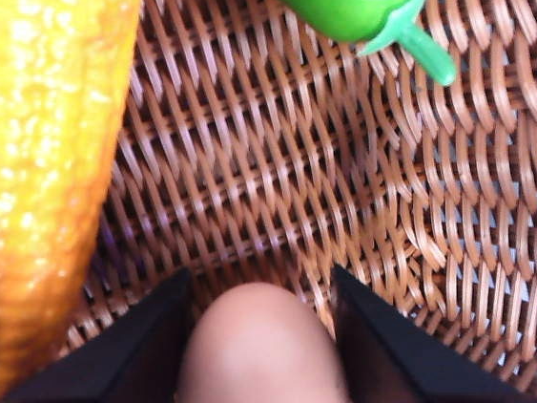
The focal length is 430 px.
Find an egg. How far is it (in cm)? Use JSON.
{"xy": [259, 348], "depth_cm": 9.2}
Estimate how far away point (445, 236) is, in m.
0.14
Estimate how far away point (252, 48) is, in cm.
12.7
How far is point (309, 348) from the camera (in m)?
0.10
